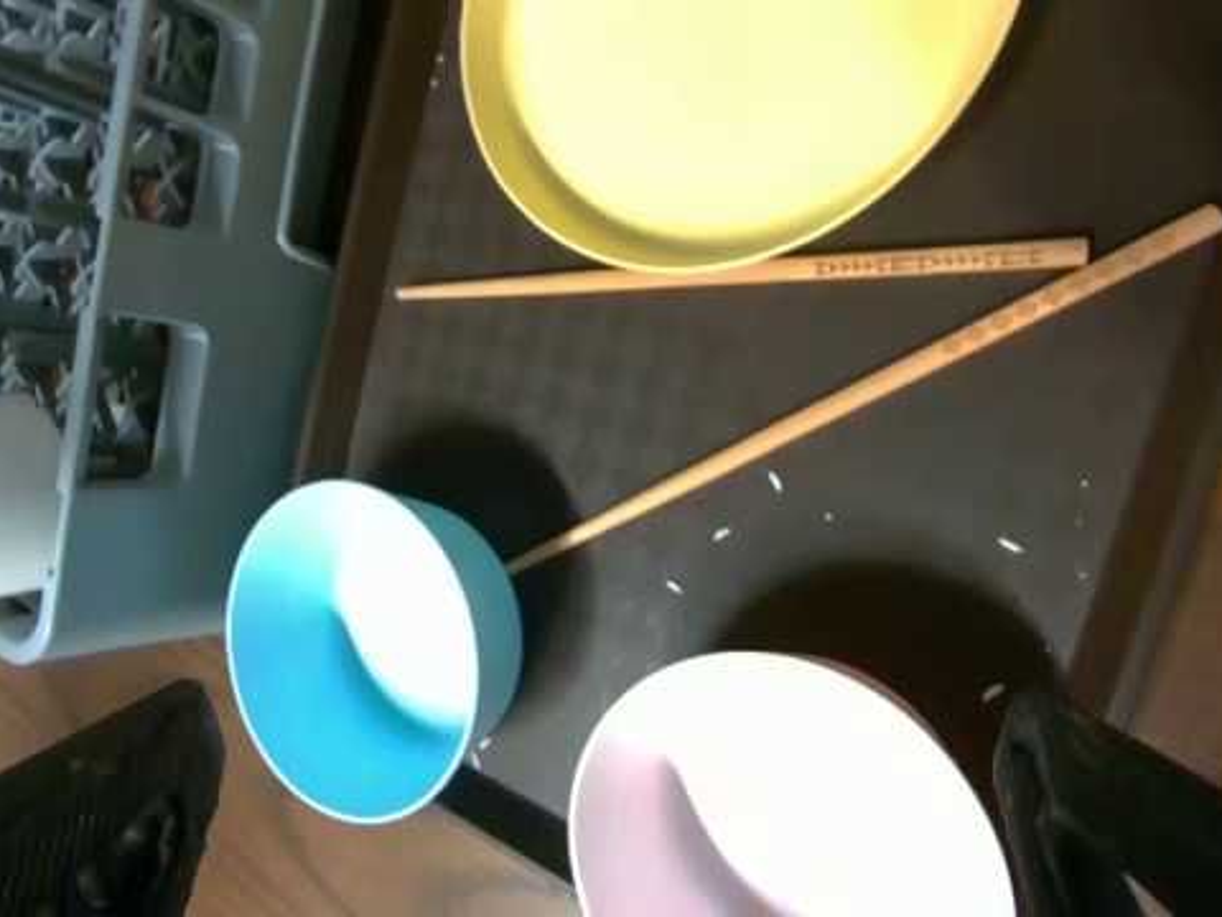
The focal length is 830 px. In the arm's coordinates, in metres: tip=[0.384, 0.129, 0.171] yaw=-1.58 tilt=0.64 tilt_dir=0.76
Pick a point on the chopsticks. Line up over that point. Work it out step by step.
Chopsticks: at (887, 383)
Going straight down, the gripper lands at: (865, 579)
Error right in the image ≈ 0.006 m
Error up in the image ≈ 0.060 m
Image right, in the arm's axes = (cos(yaw), sin(yaw)) = (cos(-1.58), sin(-1.58)) = (-0.009, -1.000)
Image up, in the arm's axes = (-sin(yaw), cos(yaw)) = (1.000, -0.009)
Move = error right · image right + error up · image up = 0.006 · (-0.009, -1.000) + 0.060 · (1.000, -0.009) = (0.060, -0.007) m
Target = tip + move = (0.384, 0.129) + (0.060, -0.007) = (0.444, 0.122) m
Distance to move = √(0.060² + (-0.007)²) = 0.060 m
Already lined up (within 0.02 m)? 0.060 ≥ 0.02, so no
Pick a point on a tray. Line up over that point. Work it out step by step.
Tray: at (940, 533)
Going straight down, the gripper lands at: (865, 579)
Error right in the image ≈ 0.021 m
Error up in the image ≈ 0.015 m
Image right, in the arm's axes = (cos(yaw), sin(yaw)) = (cos(-1.58), sin(-1.58)) = (-0.009, -1.000)
Image up, in the arm's axes = (-sin(yaw), cos(yaw)) = (1.000, -0.009)
Move = error right · image right + error up · image up = 0.021 · (-0.009, -1.000) + 0.015 · (1.000, -0.009) = (0.015, -0.021) m
Target = tip + move = (0.384, 0.129) + (0.015, -0.021) = (0.399, 0.108) m
Distance to move = √(0.015² + (-0.021)²) = 0.026 m
Already lined up (within 0.02 m)? 0.026 ≥ 0.02, so no
